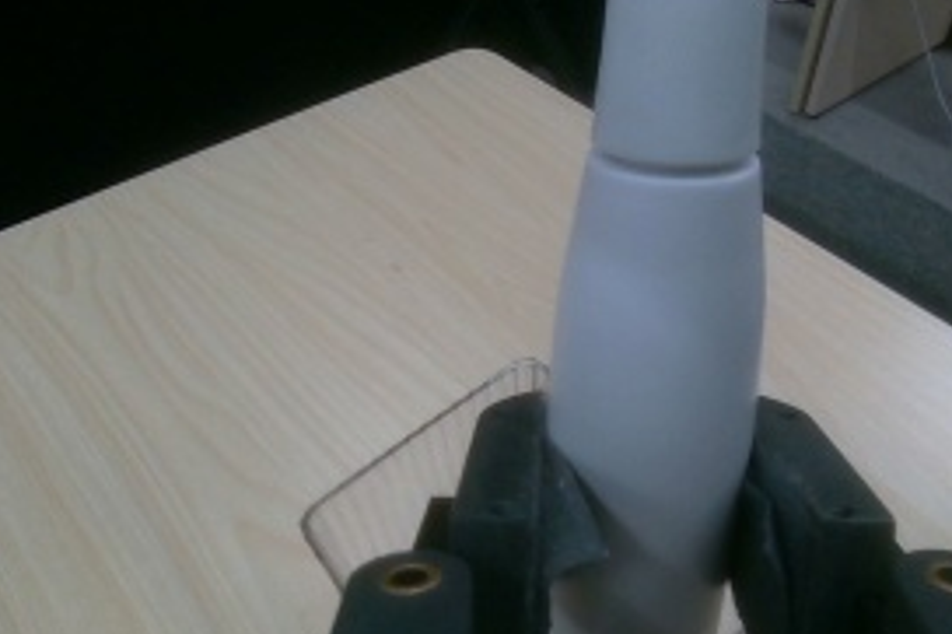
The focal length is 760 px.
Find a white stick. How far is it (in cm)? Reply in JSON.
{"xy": [663, 278], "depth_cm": 7.7}
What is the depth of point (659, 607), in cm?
9.5
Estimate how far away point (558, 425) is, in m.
0.091
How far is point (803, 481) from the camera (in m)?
0.081
